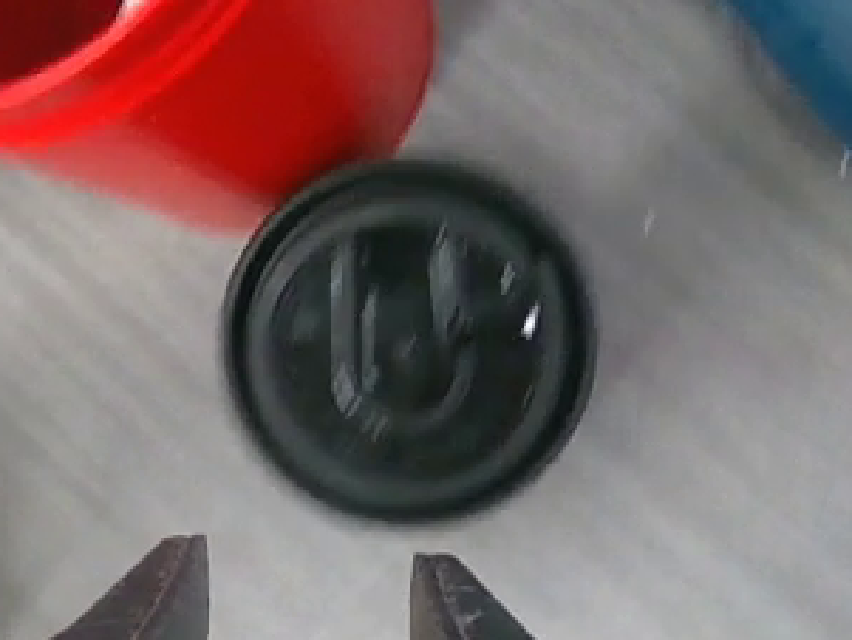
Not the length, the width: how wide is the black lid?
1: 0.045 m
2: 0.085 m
2
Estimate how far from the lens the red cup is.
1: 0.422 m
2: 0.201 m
2
